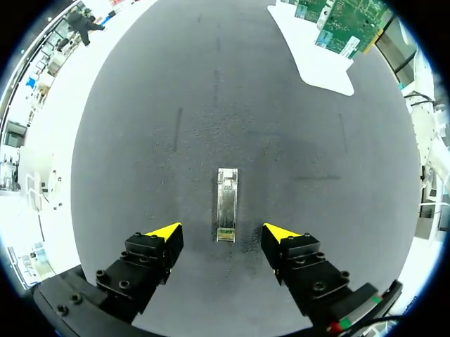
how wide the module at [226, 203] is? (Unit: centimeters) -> Best guess: 1.6 centimeters.
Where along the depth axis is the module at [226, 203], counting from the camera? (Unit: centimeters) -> It's roughly 11.0 centimeters from the lens.
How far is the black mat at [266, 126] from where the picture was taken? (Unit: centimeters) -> Somewhere near 11.8 centimeters.
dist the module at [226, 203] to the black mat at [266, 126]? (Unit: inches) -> The distance is about 2.8 inches.
